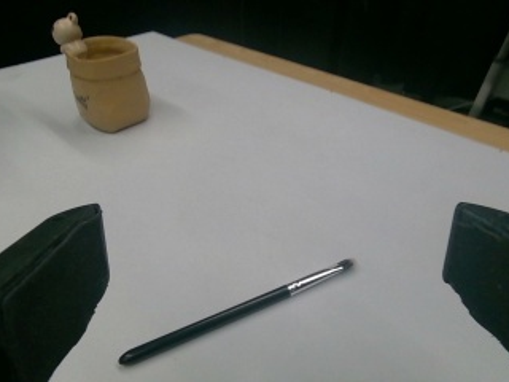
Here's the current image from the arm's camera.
The longest visible dimension of the pot is 10.4 cm.
The real-world width of the pot is close to 7.2 cm.
The real-world distance between the pot located at (107,81) and the brush located at (236,312) is approximately 25.4 cm.
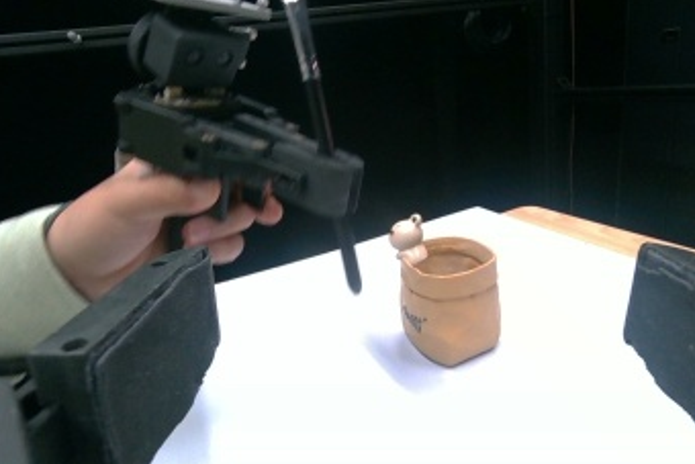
The longest visible dimension of the tan pot is 10.5 cm.
The real-world width of the tan pot is close to 7.4 cm.
The real-world distance between the tan pot located at (448,299) and the black pen located at (317,101) is approximately 17.4 cm.
